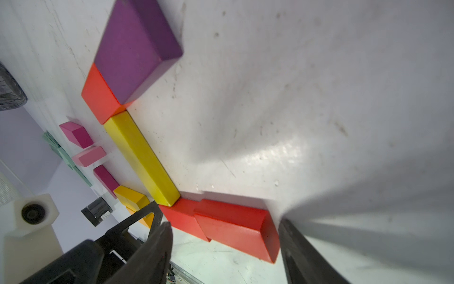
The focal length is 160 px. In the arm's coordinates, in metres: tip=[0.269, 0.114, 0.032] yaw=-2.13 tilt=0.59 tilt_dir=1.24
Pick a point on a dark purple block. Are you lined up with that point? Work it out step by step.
Dark purple block: at (139, 49)
Spot straight below the gripper: (235, 212)
Error right in the picture ≈ -0.048 m
Error up in the picture ≈ 0.086 m
Picture right, in the arm's axes = (cos(yaw), sin(yaw)) = (cos(-2.13), sin(-2.13)) = (-0.531, -0.848)
Picture up, in the arm's axes = (-sin(yaw), cos(yaw)) = (0.848, -0.531)
Move = error right × picture right + error up × picture up = -0.048 × (-0.531, -0.848) + 0.086 × (0.848, -0.531) = (0.098, -0.005) m
Goal = tip + move = (0.269, 0.114) + (0.098, -0.005) = (0.367, 0.109) m
Length of the move = √(0.098² + (-0.005)²) = 0.098 m
Lined up (within 0.02 m)? 0.098 ≥ 0.02, so no
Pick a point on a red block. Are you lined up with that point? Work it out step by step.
Red block: at (242, 227)
Spot straight below the gripper: (235, 212)
Error right in the picture ≈ 0.007 m
Error up in the picture ≈ -0.002 m
Picture right, in the arm's axes = (cos(yaw), sin(yaw)) = (cos(-2.13), sin(-2.13)) = (-0.531, -0.848)
Picture up, in the arm's axes = (-sin(yaw), cos(yaw)) = (0.848, -0.531)
Move = error right × picture right + error up × picture up = 0.007 × (-0.531, -0.848) + (-0.002) × (0.848, -0.531) = (-0.005, -0.005) m
Goal = tip + move = (0.269, 0.114) + (-0.005, -0.005) = (0.264, 0.109) m
Length of the move = √((-0.005)² + (-0.005)²) = 0.007 m
Lined up (within 0.02 m)? 0.007 < 0.02, so yes
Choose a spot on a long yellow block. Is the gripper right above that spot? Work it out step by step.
Long yellow block: at (120, 126)
Spot straight below the gripper: (235, 212)
Error right in the picture ≈ -0.106 m
Error up in the picture ≈ 0.029 m
Picture right, in the arm's axes = (cos(yaw), sin(yaw)) = (cos(-2.13), sin(-2.13)) = (-0.531, -0.848)
Picture up, in the arm's axes = (-sin(yaw), cos(yaw)) = (0.848, -0.531)
Move = error right × picture right + error up × picture up = -0.106 × (-0.531, -0.848) + 0.029 × (0.848, -0.531) = (0.081, 0.074) m
Goal = tip + move = (0.269, 0.114) + (0.081, 0.074) = (0.350, 0.188) m
Length of the move = √(0.081² + 0.074²) = 0.110 m
Lined up (within 0.02 m)? 0.110 ≥ 0.02, so no
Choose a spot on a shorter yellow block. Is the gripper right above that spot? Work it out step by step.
Shorter yellow block: at (131, 198)
Spot straight below the gripper: (235, 212)
Error right in the picture ≈ -0.168 m
Error up in the picture ≈ -0.104 m, ignoring height (the point only appears above the landing spot because of the viewpoint)
Picture right, in the arm's axes = (cos(yaw), sin(yaw)) = (cos(-2.13), sin(-2.13)) = (-0.531, -0.848)
Picture up, in the arm's axes = (-sin(yaw), cos(yaw)) = (0.848, -0.531)
Move = error right × picture right + error up × picture up = -0.168 × (-0.531, -0.848) + (-0.104) × (0.848, -0.531) = (0.001, 0.198) m
Goal = tip + move = (0.269, 0.114) + (0.001, 0.198) = (0.270, 0.312) m
Length of the move = √(0.001² + 0.198²) = 0.198 m
Lined up (within 0.02 m)? 0.198 ≥ 0.02, so no
